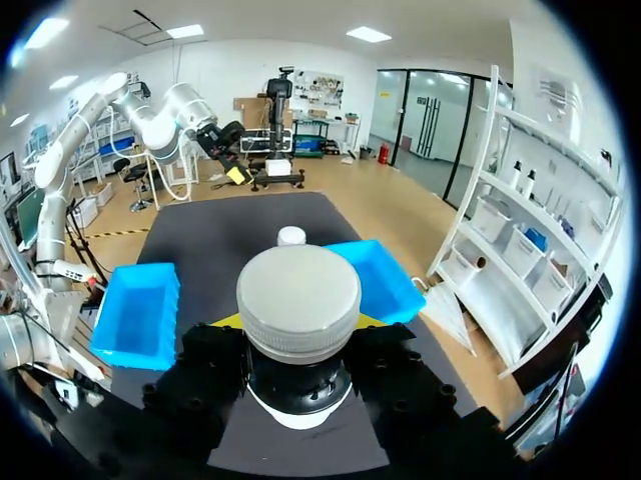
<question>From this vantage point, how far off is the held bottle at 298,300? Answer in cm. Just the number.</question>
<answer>6.8</answer>
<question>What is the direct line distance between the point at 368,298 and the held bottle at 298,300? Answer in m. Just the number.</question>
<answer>0.437</answer>
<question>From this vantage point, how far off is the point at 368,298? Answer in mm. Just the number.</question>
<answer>462</answer>
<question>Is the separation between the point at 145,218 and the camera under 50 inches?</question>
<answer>Nope.</answer>
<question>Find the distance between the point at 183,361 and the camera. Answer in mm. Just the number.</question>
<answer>60</answer>
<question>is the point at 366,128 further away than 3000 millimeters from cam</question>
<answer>Yep.</answer>
